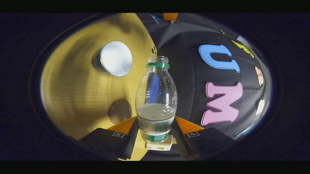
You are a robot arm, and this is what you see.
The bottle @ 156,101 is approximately 61 mm in width.
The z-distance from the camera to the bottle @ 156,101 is 99 mm.
